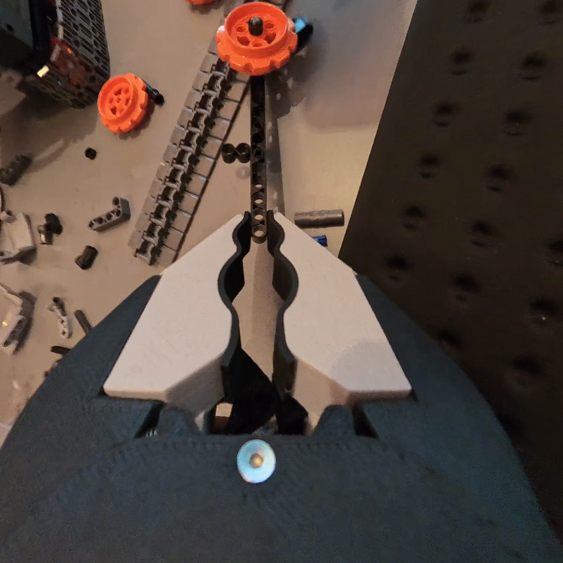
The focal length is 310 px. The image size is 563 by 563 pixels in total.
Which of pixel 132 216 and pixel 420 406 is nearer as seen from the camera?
pixel 420 406

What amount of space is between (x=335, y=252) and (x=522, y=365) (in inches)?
3.18

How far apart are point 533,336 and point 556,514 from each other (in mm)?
55

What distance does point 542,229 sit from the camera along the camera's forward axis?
114mm

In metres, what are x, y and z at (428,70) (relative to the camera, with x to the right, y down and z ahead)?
(0.061, -0.089, 0.125)

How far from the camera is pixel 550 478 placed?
116 mm

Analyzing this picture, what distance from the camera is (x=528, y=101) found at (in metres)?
0.11

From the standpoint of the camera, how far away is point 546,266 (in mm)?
114

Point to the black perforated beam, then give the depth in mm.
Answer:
[258, 158], 143 mm

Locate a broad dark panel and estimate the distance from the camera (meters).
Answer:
[511,158], 0.116 meters

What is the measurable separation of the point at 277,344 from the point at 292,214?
0.10 meters

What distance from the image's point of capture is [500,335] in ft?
0.39

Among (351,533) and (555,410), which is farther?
(555,410)

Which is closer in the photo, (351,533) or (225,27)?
(351,533)

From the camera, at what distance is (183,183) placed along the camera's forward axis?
176 mm

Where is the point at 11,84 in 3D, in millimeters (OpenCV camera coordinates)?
(-179, -130, 176)

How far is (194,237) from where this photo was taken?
0.594 feet

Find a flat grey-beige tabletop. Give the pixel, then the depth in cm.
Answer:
(328, 127), 15.7 cm

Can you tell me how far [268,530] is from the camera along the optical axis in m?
0.05

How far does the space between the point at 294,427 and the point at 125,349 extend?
0.317 ft
